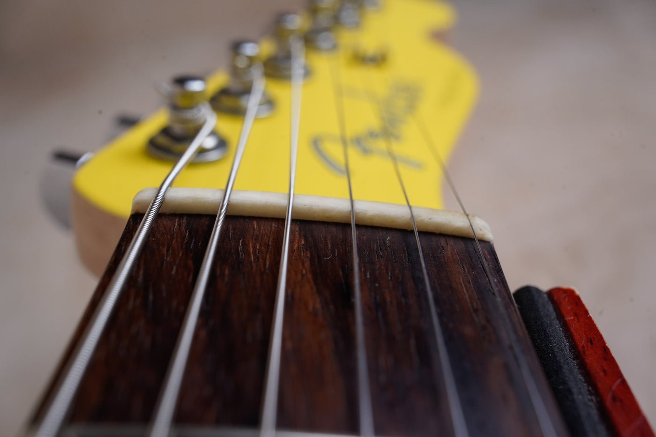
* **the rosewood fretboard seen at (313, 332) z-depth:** 62 mm
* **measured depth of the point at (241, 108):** 113 mm
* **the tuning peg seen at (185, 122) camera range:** 95 mm
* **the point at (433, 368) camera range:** 60 mm
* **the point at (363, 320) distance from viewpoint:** 63 mm
